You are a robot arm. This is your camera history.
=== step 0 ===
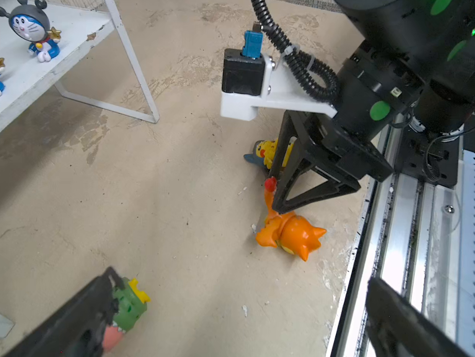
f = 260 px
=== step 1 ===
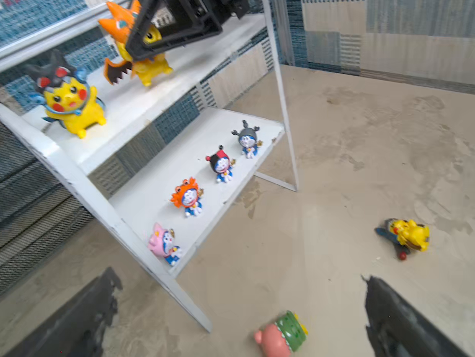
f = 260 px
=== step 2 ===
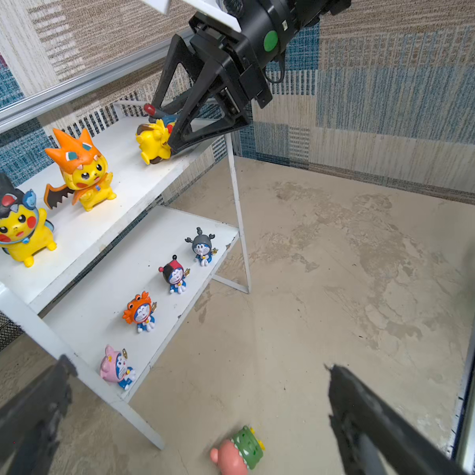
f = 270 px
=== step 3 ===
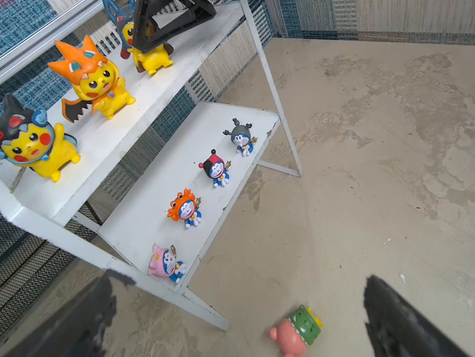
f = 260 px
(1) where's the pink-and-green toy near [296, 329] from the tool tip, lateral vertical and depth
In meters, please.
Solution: Right 0.08 meters; down 0.27 meters; forward 0.14 meters.
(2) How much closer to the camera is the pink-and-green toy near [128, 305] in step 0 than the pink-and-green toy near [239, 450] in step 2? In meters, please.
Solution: 0.10 meters.
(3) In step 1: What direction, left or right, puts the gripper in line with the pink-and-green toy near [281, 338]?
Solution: Right.
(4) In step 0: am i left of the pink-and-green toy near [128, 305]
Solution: No.
